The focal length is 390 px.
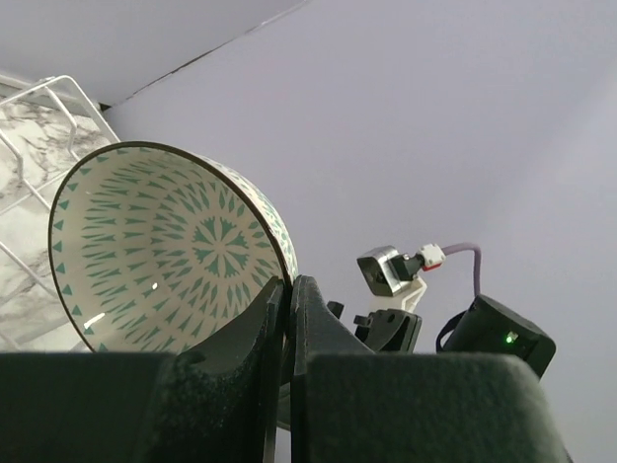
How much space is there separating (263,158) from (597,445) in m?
0.714

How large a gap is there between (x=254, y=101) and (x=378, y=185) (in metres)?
0.252

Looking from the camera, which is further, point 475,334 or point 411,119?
point 411,119

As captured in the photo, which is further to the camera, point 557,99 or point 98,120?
point 557,99

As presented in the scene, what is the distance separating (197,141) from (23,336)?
41.5cm

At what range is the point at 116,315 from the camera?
0.582ft

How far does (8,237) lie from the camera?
0.399m

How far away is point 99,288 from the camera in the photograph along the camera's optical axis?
0.177m

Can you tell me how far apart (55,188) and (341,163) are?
0.407 m

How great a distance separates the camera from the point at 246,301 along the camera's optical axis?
176mm

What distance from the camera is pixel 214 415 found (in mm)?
45

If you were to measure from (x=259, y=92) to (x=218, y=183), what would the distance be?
0.539 meters

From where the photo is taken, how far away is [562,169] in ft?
1.865

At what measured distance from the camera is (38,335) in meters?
0.386

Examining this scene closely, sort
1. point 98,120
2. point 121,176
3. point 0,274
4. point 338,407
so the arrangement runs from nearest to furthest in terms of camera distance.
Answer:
point 338,407, point 121,176, point 98,120, point 0,274

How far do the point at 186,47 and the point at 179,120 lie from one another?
12.3 cm

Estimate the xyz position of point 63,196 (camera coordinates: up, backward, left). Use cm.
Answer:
(1.4, -15.4, 9.8)

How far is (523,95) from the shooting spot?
56.9 cm

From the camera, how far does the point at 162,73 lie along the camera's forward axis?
665 mm

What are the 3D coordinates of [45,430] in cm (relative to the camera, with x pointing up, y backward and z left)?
(-1.6, -3.0, 2.1)

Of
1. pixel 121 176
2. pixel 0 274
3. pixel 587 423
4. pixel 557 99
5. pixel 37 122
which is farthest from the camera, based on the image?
pixel 587 423

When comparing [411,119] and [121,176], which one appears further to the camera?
[411,119]

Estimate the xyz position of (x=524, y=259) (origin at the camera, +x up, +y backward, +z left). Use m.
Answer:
(-0.043, -0.593, -0.335)
